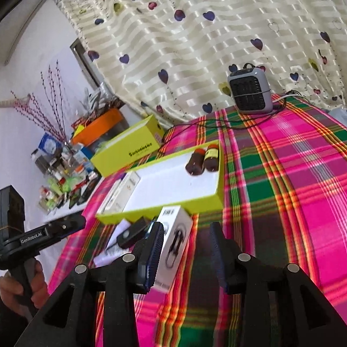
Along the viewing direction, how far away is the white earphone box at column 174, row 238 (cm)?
19.0 centimetres

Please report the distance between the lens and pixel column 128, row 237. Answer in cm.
24.9 centimetres

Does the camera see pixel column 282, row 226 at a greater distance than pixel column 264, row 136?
No

